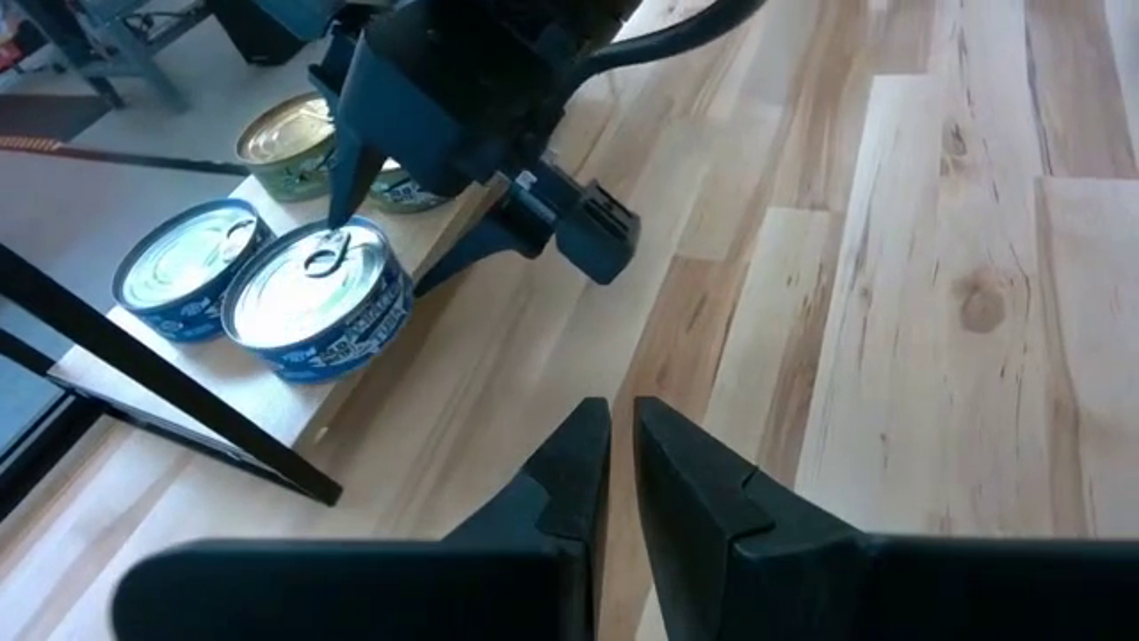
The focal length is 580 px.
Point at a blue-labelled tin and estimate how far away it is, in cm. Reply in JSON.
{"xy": [180, 267], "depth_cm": 31.2}
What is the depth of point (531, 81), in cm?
19.4
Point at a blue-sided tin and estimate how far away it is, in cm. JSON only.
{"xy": [317, 300], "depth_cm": 26.9}
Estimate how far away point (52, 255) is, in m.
2.433
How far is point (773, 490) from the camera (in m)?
0.069
